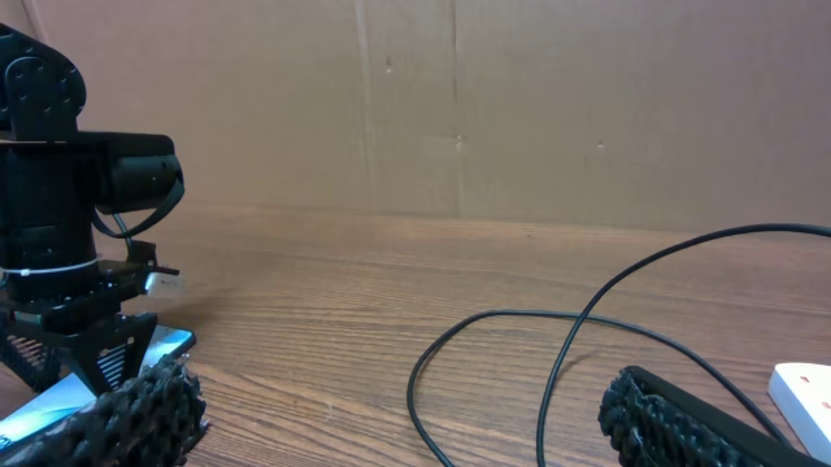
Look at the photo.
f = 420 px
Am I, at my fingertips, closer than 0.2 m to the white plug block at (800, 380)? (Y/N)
N
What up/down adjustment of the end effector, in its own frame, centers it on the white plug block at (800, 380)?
0.141 m down
